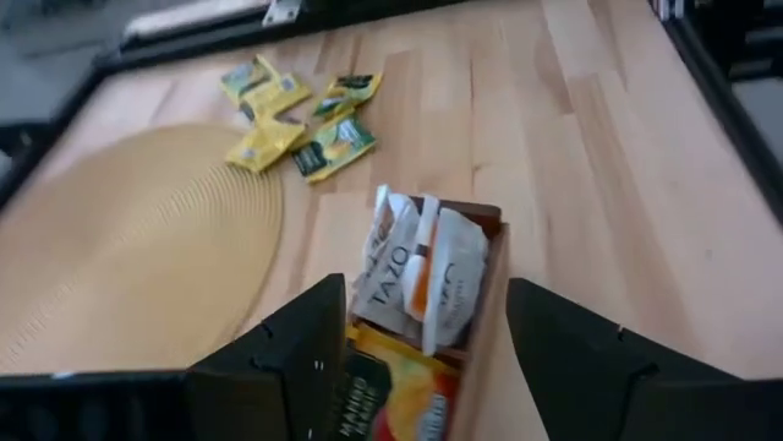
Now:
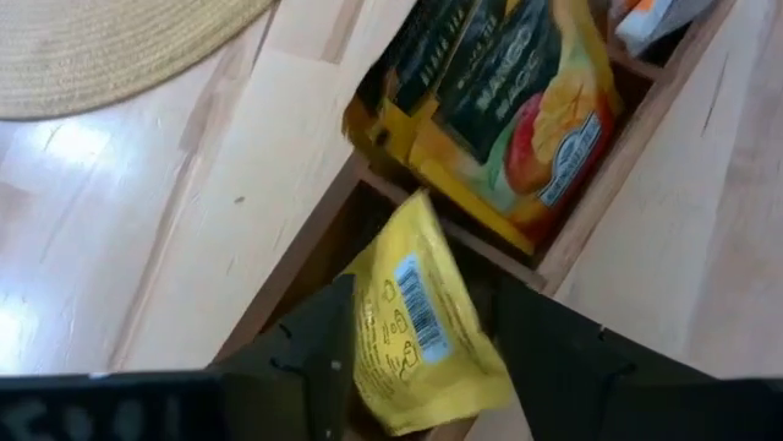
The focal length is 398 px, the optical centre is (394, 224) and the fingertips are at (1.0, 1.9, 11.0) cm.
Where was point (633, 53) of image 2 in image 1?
[445, 344]
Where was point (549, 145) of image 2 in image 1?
[407, 430]
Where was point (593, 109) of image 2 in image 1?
[434, 390]
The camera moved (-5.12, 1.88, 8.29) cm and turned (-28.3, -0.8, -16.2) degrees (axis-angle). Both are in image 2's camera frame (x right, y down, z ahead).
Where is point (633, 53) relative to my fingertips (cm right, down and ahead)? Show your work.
Match in image 1: (445, 344)
Lens distortion: small
Without the rotation = (445, 344) rotated by (28.3, 0.8, 16.2) degrees = (442, 156)
Parallax in x = 442 - 633 = -191 px
Pixels from centre = 442 - 394 = 48 px
Depth = (focal length * move right - pixels from centre * move ahead) / parallax = (398 * (-5.12) - 48 * 8.29) / (-191) = (-2037.76 - 397.92) / (-191) = -2435.68 / (-191) = 12.8 cm
Right of the camera ~ 7.8 cm
Down from the camera ~ -5.6 cm
Offset = (right, down, depth) - fingertips = (7.8, -5.6, 12.8) - (1.0, 1.9, 11.0) = (6.8, -7.5, 1.8) cm
If I closed now, would that point be between the fingertips? no
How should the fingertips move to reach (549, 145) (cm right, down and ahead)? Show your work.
Match in image 1: (407, 430)
Lens distortion: small
Without the rotation = (407, 430) rotated by (28.3, 0.8, 16.2) degrees = (385, 217)
Parallax in x = 385 - 549 = -164 px
Pixels from centre = 385 - 394 = -9 px
Depth = (focal length * move right - pixels from centre * move ahead) / parallax = (398 * (-5.12) - (-9) * 8.29) / (-164) = (-2037.76 - (-74.61)) / (-164) = -1963.15 / (-164) = 12.0 cm
Right of the camera = (x - centre x) * depth / focal length = (549 - 394) * 12.0 / 398 = 4.7 cm
Down from the camera = (y - centre y) * depth / focal length = (145 - 224) * 12.0 / 398 = -2.4 cm
Offset = (right, down, depth) - fingertips = (4.7, -2.4, 12.0) - (1.0, 1.9, 11.0) = (3.7, -4.3, 1.0) cm
If I closed now, would that point be between the fingertips? no
